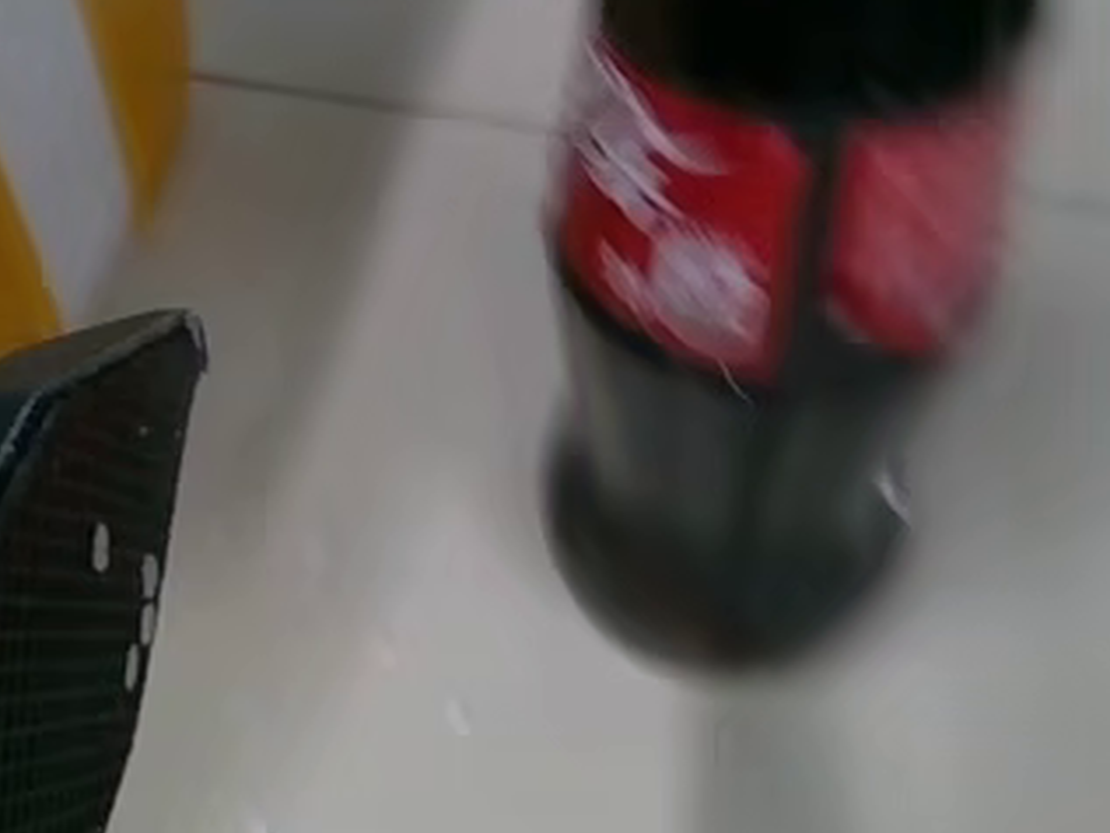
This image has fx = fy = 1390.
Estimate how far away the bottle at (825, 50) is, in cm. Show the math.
True size ≈ 4.7 cm
Edge pixels: (592, 16), (1018, 79)
Size in the image = sqrt((1018 - 592)^2 + (79 - 16)^2) = 431 px
Depth = focal length * true size / size in the image = 1390 * 4.7 / 431 = 15.2 cm
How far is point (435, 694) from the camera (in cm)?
21.8
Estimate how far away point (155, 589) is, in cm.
9.0
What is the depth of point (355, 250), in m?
0.28
